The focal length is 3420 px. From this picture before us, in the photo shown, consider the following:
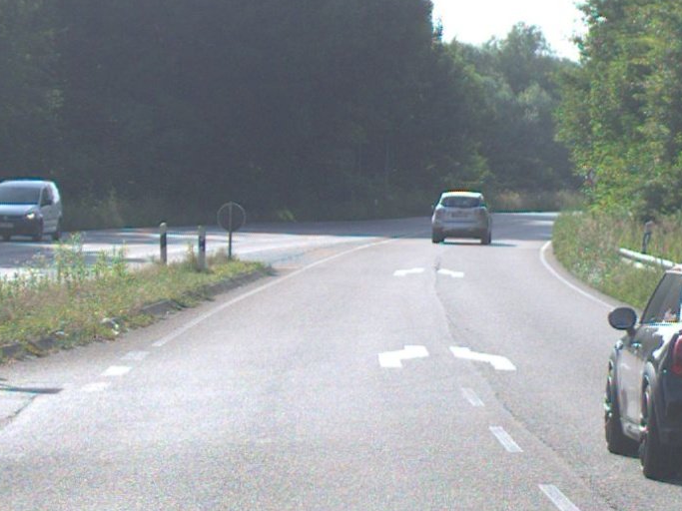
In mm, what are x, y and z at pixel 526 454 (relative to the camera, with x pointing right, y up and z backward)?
(1304, -1386, -23989)

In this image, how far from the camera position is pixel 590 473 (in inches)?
878

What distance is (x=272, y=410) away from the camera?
28440 mm

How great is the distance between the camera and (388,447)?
953 inches

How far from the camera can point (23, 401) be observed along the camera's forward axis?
95.2 feet

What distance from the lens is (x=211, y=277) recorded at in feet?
185

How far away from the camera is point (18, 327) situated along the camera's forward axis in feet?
126

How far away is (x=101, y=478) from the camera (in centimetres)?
2101

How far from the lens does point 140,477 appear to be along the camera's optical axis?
21272 millimetres

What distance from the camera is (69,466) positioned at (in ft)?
72.0
